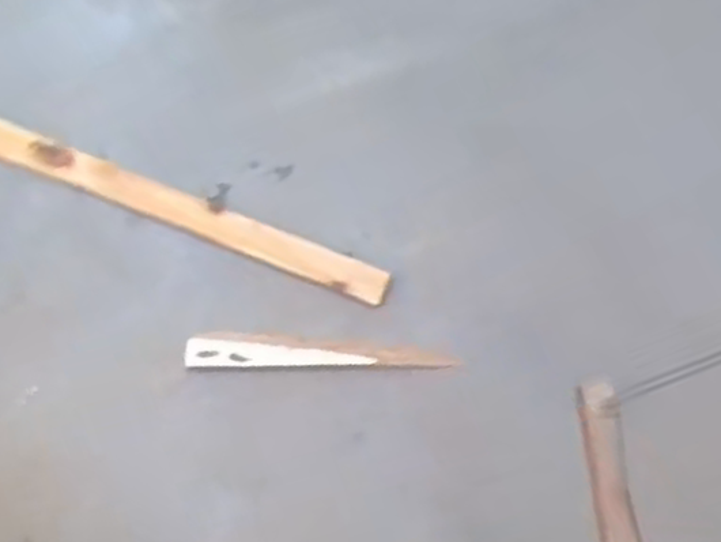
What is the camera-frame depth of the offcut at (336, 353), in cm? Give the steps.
Edge pixels: (183, 358), (453, 358)
Real span parallel to the image plane ~ 35.0 cm
Apparent span = 453 - 183 = 270 px
Focal length ~ 1010 px
Depth = focal length * real span / apparent span = 1010 * 35.0 / 270 = 130.9 cm
